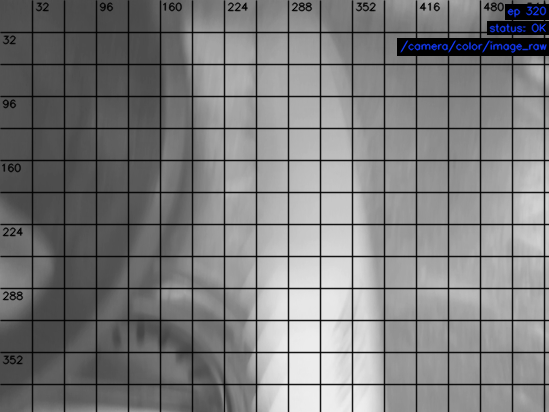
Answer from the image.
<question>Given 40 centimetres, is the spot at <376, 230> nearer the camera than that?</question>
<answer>Yes</answer>
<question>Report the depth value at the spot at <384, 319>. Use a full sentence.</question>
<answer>The z-distance from the camera to the spot at <384, 319> is 17.5 centimetres.</answer>
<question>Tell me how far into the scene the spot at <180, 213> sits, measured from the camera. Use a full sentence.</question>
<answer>From the lens, the spot at <180, 213> is about 17.2 centimetres away.</answer>
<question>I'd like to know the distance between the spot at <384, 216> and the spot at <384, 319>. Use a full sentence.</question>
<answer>Going straight from the spot at <384, 216> to the spot at <384, 319> covers 3.4 centimetres.</answer>
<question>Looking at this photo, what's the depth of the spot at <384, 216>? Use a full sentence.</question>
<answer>From the viewpoint of this photo, the spot at <384, 216> is 17.5 centimetres away.</answer>
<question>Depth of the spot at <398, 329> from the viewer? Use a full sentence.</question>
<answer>From where the picture was taken, the spot at <398, 329> is about 17.6 centimetres away.</answer>
